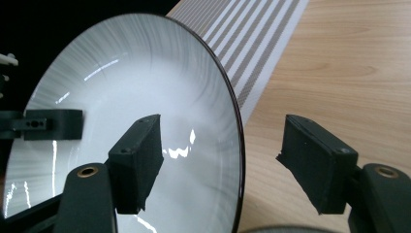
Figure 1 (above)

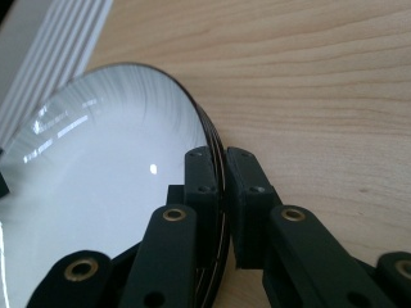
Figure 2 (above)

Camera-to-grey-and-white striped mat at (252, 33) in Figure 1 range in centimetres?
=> 31.9 centimeters.
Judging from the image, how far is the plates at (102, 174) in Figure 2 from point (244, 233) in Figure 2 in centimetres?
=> 13.6 centimeters.
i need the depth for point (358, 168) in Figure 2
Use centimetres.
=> 12.9 centimeters.
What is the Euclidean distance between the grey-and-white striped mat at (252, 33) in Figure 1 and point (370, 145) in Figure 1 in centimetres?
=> 22.0 centimeters.
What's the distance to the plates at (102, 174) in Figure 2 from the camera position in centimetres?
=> 18.6 centimeters.
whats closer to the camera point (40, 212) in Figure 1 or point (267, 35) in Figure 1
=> Point (40, 212) in Figure 1.
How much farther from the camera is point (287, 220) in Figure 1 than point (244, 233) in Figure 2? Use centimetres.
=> 8.3 centimeters.
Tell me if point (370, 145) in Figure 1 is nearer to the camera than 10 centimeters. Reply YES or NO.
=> NO.
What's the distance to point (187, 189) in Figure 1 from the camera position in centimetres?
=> 12.3 centimeters.
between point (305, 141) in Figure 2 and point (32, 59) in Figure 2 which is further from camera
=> Point (32, 59) in Figure 2.
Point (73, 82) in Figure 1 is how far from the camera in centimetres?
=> 16.8 centimeters.
